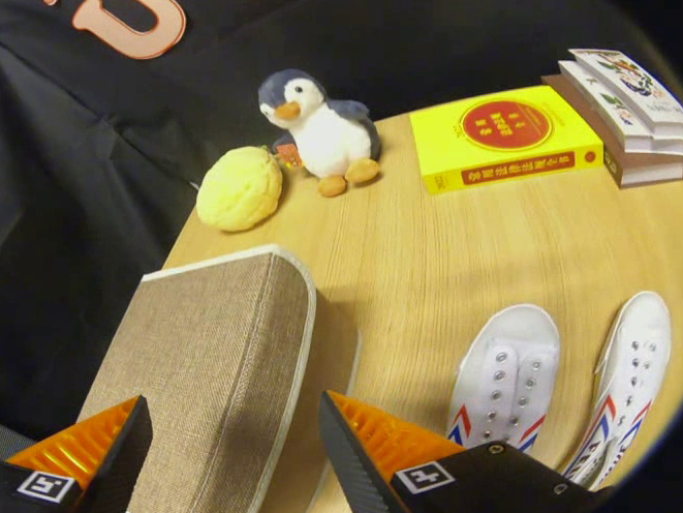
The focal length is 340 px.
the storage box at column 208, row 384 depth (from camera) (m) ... 0.196
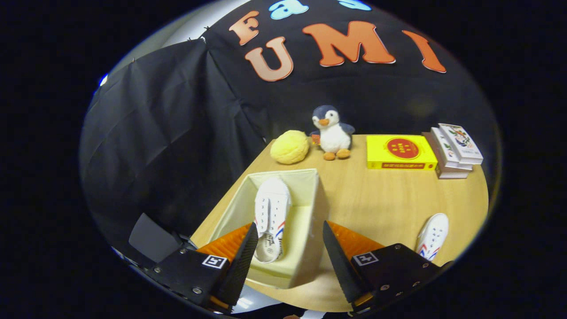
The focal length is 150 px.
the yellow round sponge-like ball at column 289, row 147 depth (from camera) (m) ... 0.566
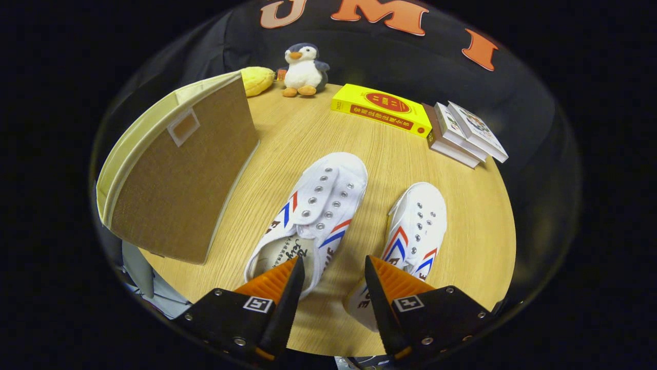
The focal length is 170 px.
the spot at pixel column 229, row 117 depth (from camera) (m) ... 0.174
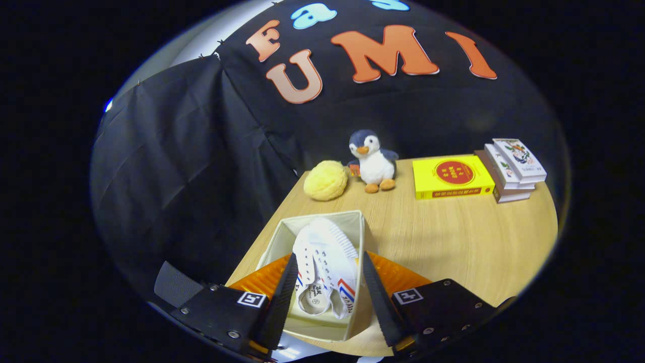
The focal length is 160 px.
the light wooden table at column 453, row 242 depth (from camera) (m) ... 0.292
